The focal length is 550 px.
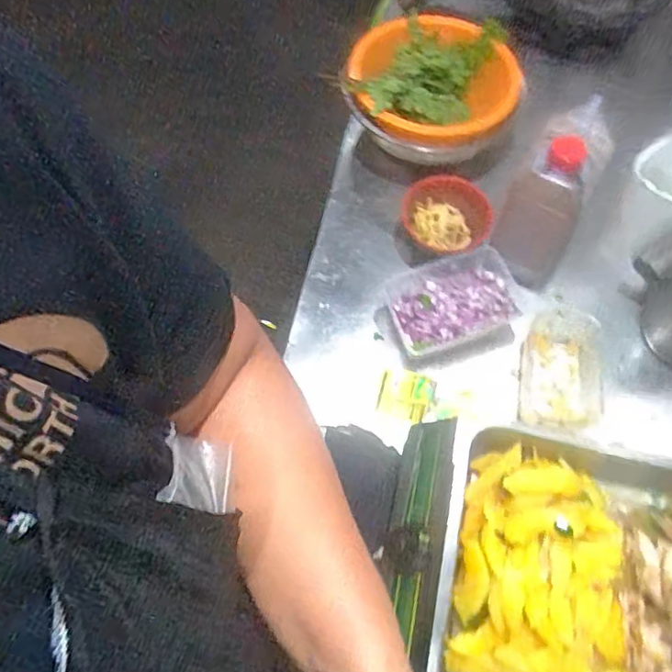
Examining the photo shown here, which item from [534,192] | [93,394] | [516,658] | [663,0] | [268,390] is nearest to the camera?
[93,394]

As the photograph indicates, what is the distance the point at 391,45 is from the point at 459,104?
175mm

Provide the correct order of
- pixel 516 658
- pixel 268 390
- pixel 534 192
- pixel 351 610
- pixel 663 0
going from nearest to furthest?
pixel 351 610 < pixel 268 390 < pixel 516 658 < pixel 534 192 < pixel 663 0

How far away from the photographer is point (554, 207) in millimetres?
652

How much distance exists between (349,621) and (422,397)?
0.434 meters

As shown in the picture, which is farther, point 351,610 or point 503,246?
point 503,246

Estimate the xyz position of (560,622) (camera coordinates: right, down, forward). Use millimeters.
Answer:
(193, 246, 471)

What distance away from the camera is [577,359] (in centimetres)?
74.7

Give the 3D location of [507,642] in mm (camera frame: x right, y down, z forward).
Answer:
(148, 264, 474)

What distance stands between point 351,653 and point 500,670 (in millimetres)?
253

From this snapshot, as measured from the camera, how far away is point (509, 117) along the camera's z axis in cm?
82.9

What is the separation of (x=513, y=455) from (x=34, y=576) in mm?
442

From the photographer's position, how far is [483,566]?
477 mm

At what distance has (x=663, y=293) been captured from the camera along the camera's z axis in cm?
73.7

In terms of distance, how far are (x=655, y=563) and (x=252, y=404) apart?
1.343 feet

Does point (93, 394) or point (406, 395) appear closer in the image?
point (93, 394)

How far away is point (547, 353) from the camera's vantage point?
2.464 ft

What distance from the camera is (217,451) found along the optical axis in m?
0.304

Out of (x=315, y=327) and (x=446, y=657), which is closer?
(x=446, y=657)

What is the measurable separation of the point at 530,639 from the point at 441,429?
0.726 ft

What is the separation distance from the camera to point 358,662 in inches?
11.24

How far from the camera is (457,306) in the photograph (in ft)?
2.426

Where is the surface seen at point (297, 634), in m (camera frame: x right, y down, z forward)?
(-0.021, 0.168, 0.309)
